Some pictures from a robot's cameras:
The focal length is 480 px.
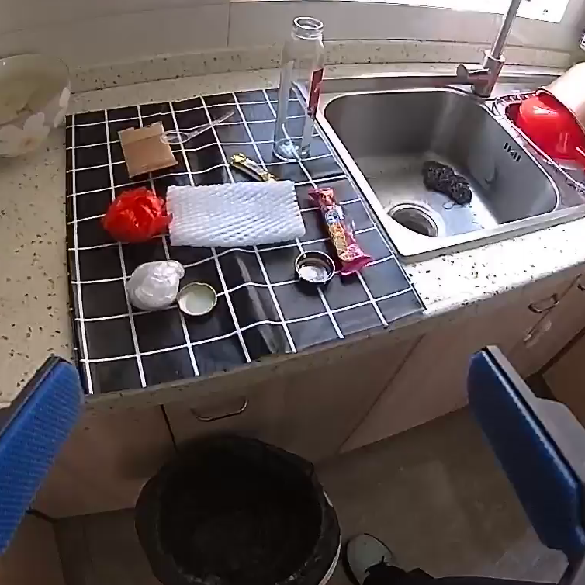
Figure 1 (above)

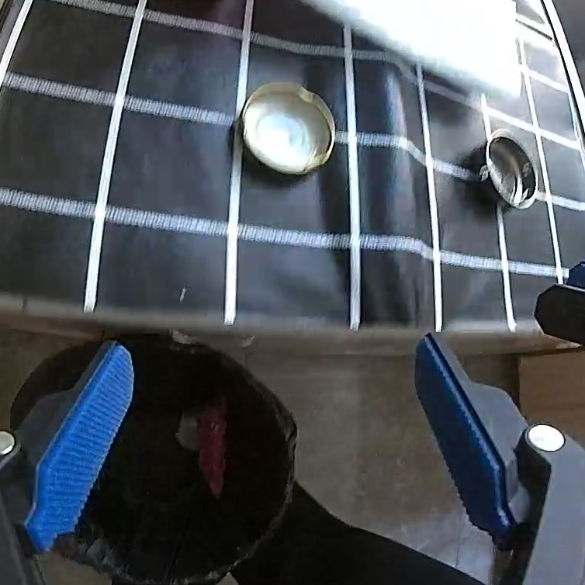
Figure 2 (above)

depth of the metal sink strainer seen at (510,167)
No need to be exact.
0.25 m.
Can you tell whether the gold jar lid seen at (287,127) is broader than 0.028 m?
Yep.
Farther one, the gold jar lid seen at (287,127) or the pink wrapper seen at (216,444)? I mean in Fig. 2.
The pink wrapper.
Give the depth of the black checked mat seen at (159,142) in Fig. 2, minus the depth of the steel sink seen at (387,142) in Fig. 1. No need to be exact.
-0.76 m.
